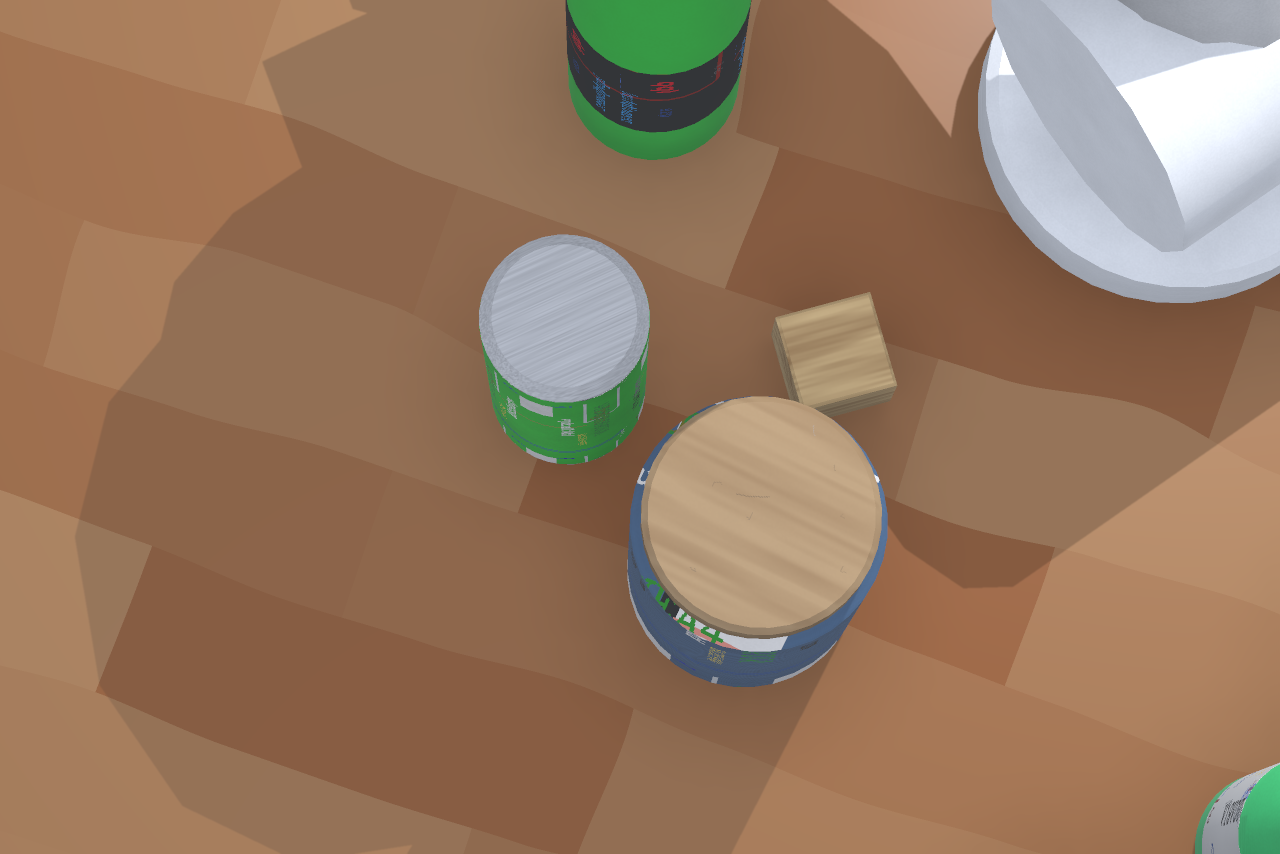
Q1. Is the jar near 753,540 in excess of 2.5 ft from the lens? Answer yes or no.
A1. yes

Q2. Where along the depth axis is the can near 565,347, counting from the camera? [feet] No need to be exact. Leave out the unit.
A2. 4

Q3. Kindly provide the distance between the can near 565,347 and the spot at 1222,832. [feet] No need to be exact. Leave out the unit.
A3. 1

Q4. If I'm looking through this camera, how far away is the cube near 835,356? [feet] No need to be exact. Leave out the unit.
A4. 4

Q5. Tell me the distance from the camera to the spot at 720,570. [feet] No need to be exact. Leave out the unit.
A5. 4

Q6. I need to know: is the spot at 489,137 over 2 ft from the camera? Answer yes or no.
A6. yes

